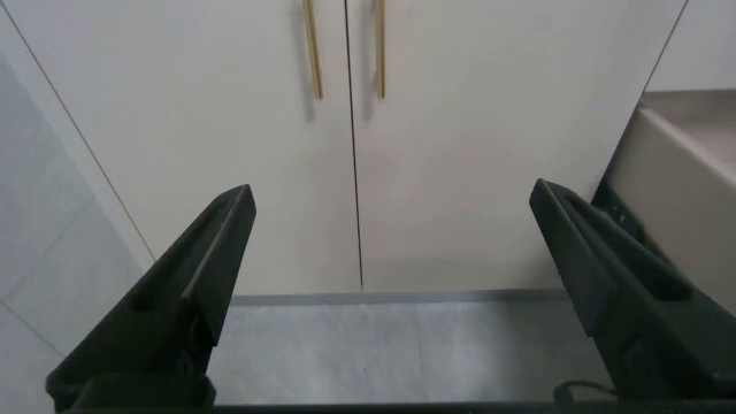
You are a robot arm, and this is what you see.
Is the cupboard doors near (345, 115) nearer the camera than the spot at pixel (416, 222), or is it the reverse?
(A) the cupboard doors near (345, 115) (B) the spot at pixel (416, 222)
(A) the cupboard doors near (345, 115)
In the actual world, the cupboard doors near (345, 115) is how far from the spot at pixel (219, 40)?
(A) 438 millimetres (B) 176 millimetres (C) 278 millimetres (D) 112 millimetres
(B) 176 millimetres
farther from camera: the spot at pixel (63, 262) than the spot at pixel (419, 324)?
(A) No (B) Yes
(A) No
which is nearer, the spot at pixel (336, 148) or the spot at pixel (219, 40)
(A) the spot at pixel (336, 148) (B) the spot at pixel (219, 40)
(B) the spot at pixel (219, 40)
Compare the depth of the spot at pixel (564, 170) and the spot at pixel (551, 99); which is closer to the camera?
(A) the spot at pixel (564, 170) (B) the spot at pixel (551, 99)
(B) the spot at pixel (551, 99)
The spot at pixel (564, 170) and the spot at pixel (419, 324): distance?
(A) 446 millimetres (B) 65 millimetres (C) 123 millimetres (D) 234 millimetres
(A) 446 millimetres
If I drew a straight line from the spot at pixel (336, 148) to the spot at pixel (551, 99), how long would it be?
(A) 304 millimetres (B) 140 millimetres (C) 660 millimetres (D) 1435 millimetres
(A) 304 millimetres
